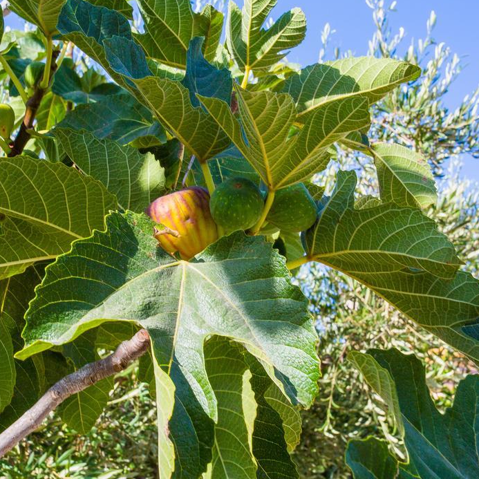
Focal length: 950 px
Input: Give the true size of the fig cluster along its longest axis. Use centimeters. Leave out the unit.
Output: 10.1
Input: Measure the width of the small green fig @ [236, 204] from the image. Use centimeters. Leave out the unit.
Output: 3.4
